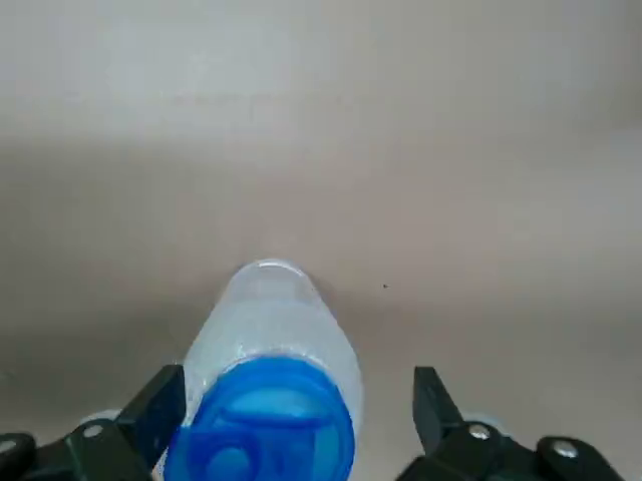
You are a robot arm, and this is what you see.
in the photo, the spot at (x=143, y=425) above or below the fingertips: Below.
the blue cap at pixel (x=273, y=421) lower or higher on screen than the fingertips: Lower.
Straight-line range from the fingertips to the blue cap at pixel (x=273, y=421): 1 in.
